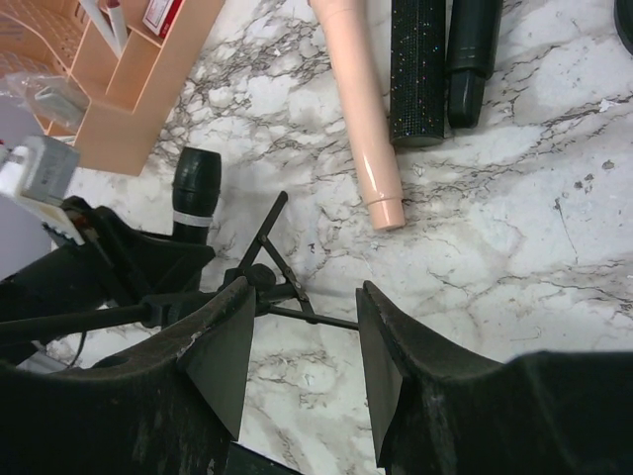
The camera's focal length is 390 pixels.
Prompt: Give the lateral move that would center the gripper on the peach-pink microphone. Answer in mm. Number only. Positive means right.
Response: 24

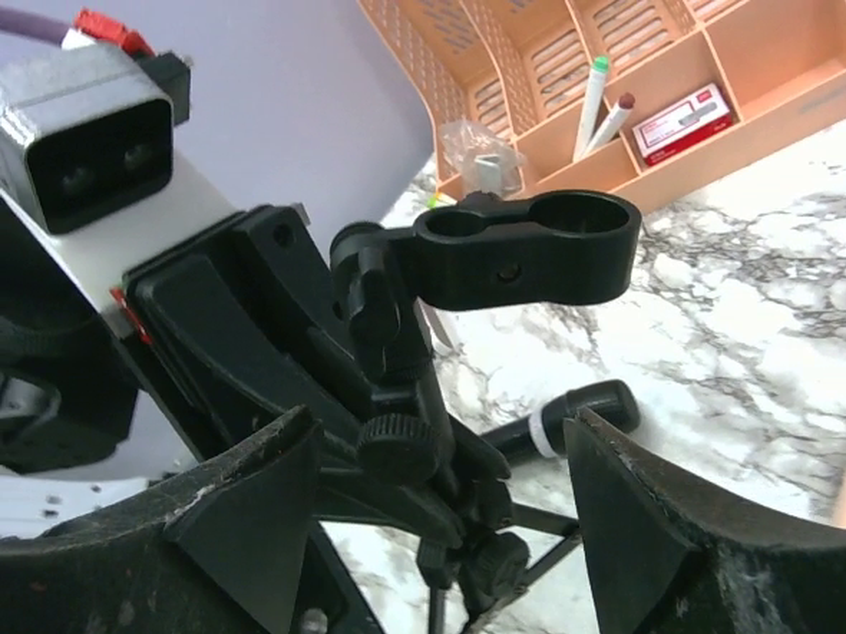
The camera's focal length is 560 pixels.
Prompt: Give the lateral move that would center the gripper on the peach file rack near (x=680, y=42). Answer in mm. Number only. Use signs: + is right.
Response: 170

